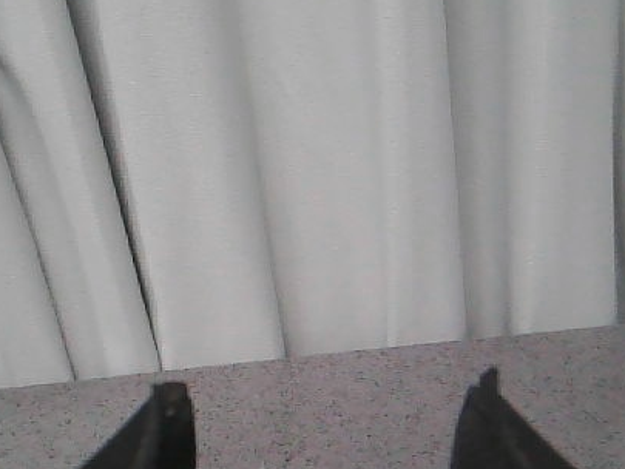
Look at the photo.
- the spot at (474, 259) vs the spot at (378, 6) depth delta (m): 0.119
- the spot at (139, 276) camera range (m): 0.623
- straight-line distance the spot at (378, 6) to the spot at (474, 259) (m): 0.238
- the spot at (219, 93) camera distance (m): 0.565
- the spot at (275, 116) distance to camera (m): 0.614
- more distant of the spot at (138, 438) / the spot at (145, 40): spot at (145, 40)
- the spot at (139, 276) distance from the spot at (145, 40) (m): 0.193
